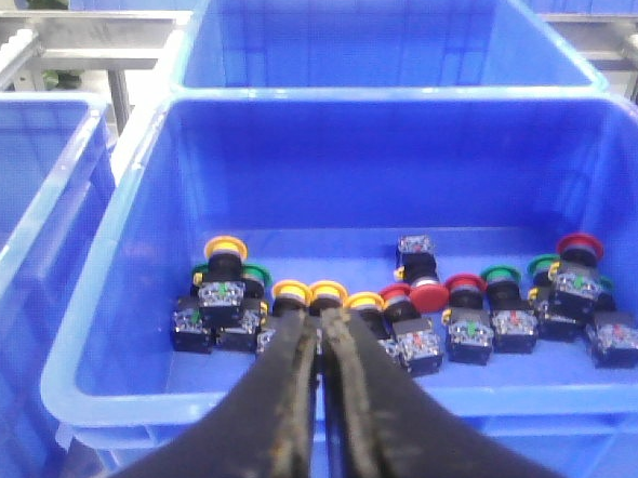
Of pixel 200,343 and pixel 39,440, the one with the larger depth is pixel 200,343.
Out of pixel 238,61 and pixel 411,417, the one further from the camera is pixel 238,61.
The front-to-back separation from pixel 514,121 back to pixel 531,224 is 8.8 centimetres.
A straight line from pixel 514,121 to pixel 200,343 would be 34.9 centimetres long.
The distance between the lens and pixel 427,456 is 6.7 centimetres.
